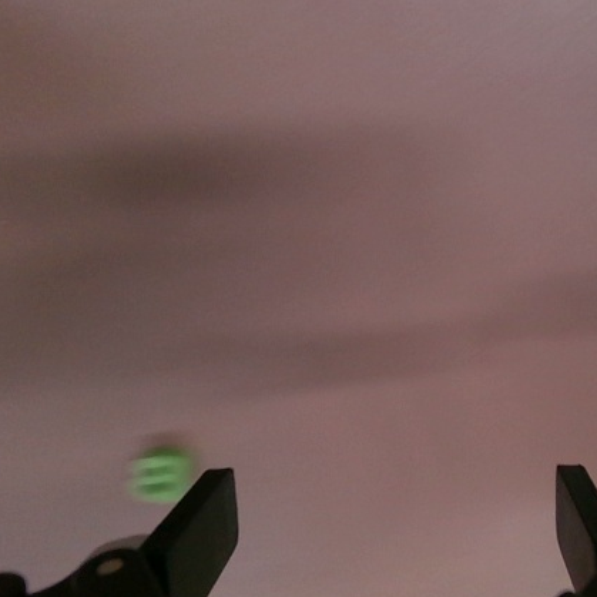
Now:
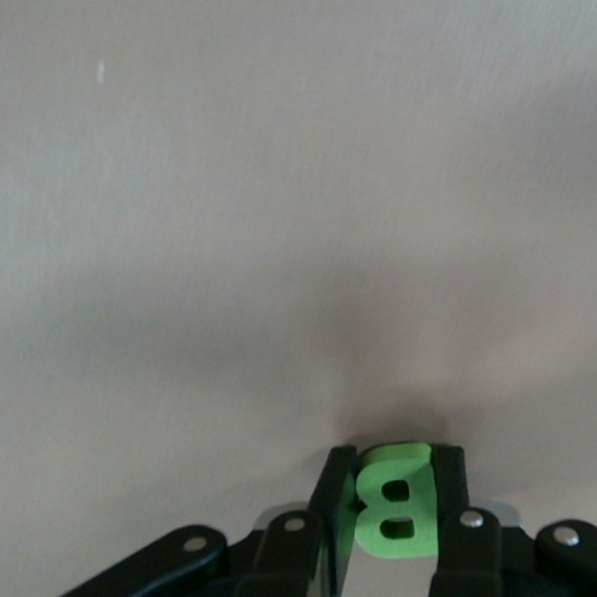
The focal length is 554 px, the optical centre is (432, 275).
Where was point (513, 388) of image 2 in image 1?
[218, 410]
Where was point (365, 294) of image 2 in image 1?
[139, 352]
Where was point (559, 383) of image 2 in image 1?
[243, 412]
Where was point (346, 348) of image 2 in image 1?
[127, 375]
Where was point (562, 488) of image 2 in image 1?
[242, 462]
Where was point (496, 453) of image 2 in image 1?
[207, 440]
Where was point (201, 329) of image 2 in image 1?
[46, 353]
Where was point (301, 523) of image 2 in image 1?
on the gripper
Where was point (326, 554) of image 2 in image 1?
on the gripper
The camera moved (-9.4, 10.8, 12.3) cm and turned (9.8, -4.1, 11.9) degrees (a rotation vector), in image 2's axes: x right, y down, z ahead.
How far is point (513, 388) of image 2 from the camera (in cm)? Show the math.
Same point in image 1: (218, 410)
Lens distortion: small
With the camera's turn undone = (218, 410) rotated by (-9.8, 4.1, -11.9) degrees = (293, 551)
Disparity in x = 293 - 513 = -220 px
Pixels from centre = 293 - 432 = -139 px
Depth = (focal length · move right - pixels from centre · move ahead) / disparity = (554 · (-9.4) - (-139) · 12.3) / (-220) = (-5207.6 - (-1709.7)) / (-220) = -3497.9 / (-220) = 15.9 cm
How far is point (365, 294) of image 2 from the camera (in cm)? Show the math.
Same point in image 1: (139, 352)
Lens distortion: small
With the camera's turn undone = (139, 352) rotated by (-9.8, 4.1, -11.9) degrees = (207, 504)
Disparity in y = 504 - 294 = 210 px
Pixels from centre = 504 - 275 = 229 px
Depth = (focal length · move down - pixels from centre · move ahead) / disparity = (554 · 10.8 - 229 · 12.3) / 210 = (5983.2 - 2816.7) / 210 = 3166.5 / 210 = 15.1 cm
